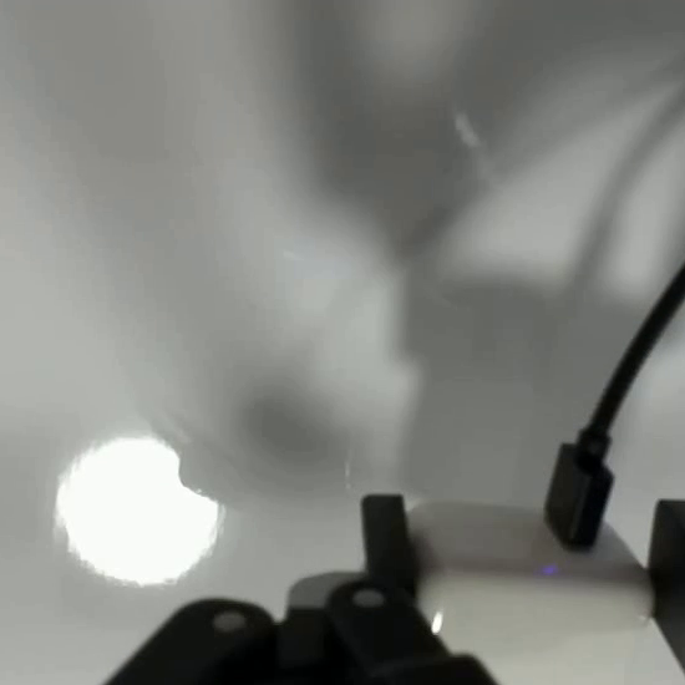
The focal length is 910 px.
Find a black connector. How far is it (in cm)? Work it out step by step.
Location: (581, 477)
Opposite edges: (565, 545), (594, 436)
Apparent size = √((594 − 565)² + (545 − 436)²) = 113 px
Actual size ≈ 2.1 cm
Depth = focal length × actual size ÷ apparent size = 910 × 2.1 ÷ 113 = 16.9 cm
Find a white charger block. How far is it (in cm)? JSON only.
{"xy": [531, 605], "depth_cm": 15.7}
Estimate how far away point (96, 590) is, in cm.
22.4
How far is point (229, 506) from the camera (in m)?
0.22
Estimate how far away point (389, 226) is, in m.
0.19
